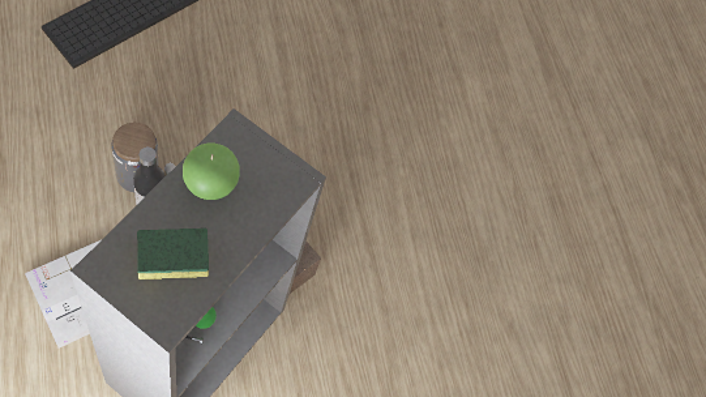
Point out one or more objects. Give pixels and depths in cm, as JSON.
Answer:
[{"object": "keyboard", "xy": [123, 12], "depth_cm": 192.6}, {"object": "sponge", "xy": [172, 254], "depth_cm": 108.7}, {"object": "jar", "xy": [129, 150], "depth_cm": 163.7}]

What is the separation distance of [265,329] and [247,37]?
0.69 meters

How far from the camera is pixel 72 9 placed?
1.91 m

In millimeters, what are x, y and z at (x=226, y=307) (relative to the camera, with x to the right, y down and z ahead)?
(-202, 174, 1385)

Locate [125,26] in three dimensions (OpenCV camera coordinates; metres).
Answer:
(-0.506, -0.383, 1.910)

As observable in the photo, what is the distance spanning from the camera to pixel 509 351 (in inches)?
68.86

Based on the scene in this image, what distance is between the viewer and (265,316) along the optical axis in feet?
5.51

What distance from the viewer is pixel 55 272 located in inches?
64.11

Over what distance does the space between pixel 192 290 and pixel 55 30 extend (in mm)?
1020

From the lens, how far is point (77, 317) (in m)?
1.60

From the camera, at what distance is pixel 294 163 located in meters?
1.20

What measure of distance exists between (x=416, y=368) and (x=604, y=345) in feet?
1.28

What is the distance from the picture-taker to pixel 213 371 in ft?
5.30

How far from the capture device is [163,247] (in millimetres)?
1089

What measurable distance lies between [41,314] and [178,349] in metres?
0.42

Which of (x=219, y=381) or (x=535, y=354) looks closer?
(x=219, y=381)
